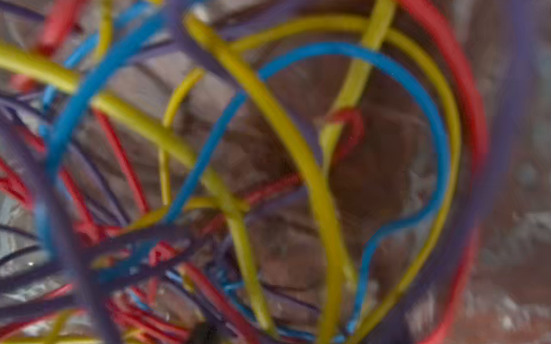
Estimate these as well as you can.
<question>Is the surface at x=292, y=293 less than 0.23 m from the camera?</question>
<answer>Yes.</answer>
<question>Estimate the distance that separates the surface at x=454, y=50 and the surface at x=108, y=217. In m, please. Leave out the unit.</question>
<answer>0.093</answer>
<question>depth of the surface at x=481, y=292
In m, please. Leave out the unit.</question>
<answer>0.102</answer>
